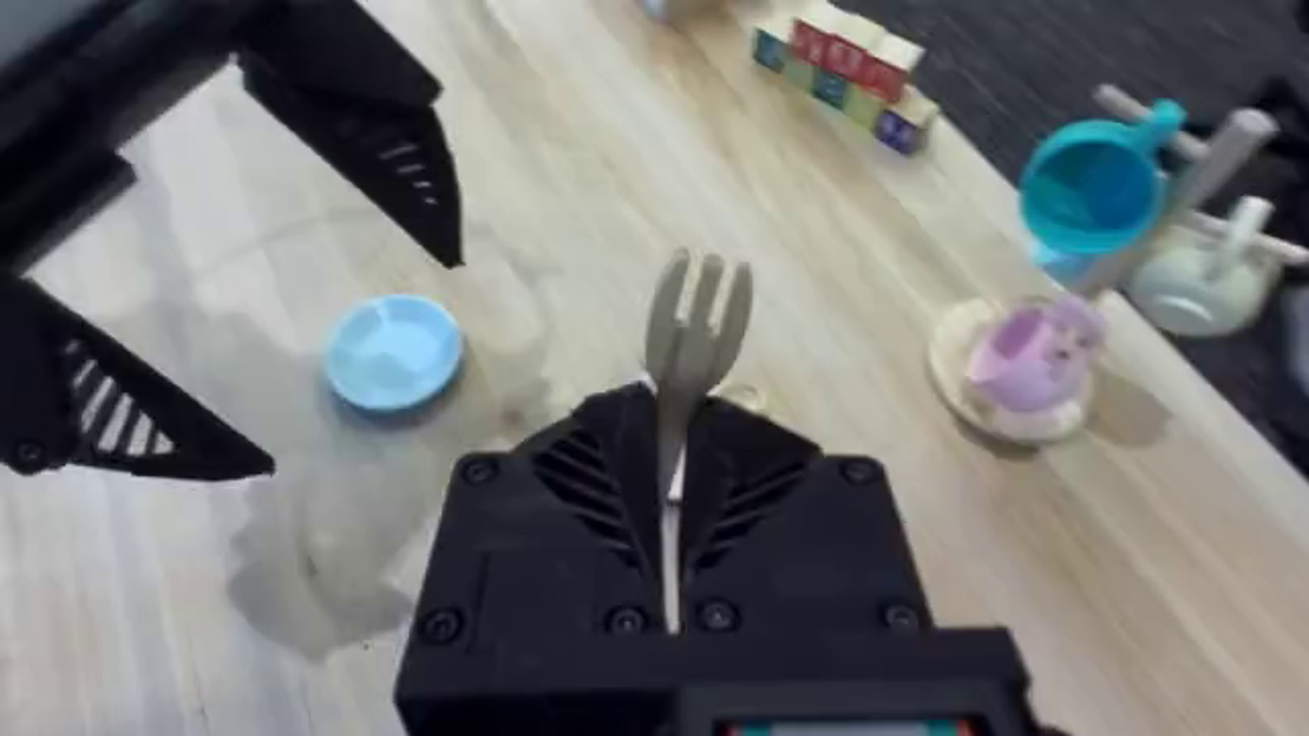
For a two-finger grasp, how wide is the blue plate?
[a] 8.1 cm [b] 11.5 cm [c] 3.9 cm [d] 5.6 cm
-> a
which one is more distant the blue cup or the blue plate
[a] the blue plate [b] the blue cup
-> a
